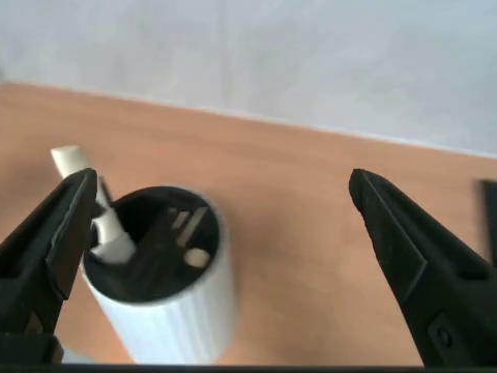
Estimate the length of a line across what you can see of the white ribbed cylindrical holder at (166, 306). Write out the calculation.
Physical span: about 13.7 cm
Opposite edges: (117, 331), (231, 275)
Span in pixels = sqrt((231 - 117)^2 + (331 - 275)^2) = 127 px
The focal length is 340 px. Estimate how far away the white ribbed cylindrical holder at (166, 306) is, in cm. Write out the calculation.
Distance from the camera = focal length * physical span / span in pixels = 340 * 13.7 / 127 = 36.7 cm
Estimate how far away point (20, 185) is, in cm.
79.0
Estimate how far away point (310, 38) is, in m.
0.683
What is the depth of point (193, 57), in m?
0.820
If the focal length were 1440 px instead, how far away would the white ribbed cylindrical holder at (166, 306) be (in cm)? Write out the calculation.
Distance from the camera = focal length * physical span / span in pixels = 1440 * 13.7 / 127 = 155.3 cm
